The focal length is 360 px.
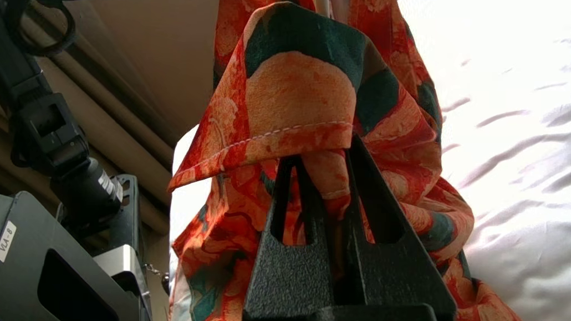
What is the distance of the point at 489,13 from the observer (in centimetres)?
60.5

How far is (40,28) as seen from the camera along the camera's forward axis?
1.115 meters

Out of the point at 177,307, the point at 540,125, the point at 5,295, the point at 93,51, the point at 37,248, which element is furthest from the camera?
the point at 93,51

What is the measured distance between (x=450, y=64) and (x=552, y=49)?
136 mm

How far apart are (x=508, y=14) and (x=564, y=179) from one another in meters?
0.347

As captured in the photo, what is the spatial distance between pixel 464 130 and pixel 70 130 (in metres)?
0.598

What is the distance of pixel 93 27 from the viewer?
121.3cm

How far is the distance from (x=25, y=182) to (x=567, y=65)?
1.605m

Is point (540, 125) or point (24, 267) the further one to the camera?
point (540, 125)

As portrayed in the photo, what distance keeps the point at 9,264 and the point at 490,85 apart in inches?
23.33

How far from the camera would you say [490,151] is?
1.409 feet

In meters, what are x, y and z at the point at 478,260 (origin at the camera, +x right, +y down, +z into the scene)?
(0.193, 0.100, 0.353)

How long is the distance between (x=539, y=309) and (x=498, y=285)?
0.035 metres

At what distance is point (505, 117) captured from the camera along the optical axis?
1.474 feet

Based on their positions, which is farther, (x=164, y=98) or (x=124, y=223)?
(x=164, y=98)

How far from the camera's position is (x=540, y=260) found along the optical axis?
0.330 meters

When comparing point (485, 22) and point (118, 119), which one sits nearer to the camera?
point (485, 22)

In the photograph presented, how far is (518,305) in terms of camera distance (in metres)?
0.317

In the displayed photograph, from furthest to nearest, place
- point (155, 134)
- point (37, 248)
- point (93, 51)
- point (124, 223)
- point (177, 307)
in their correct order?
point (155, 134) → point (93, 51) → point (124, 223) → point (177, 307) → point (37, 248)

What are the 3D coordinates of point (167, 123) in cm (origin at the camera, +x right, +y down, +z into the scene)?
(-49.3, -15.4, 149.9)

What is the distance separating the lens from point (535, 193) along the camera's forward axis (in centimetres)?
37.0

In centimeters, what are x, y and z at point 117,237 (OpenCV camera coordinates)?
(-29.3, 13.4, 63.3)

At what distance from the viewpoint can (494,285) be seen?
33.3 centimetres
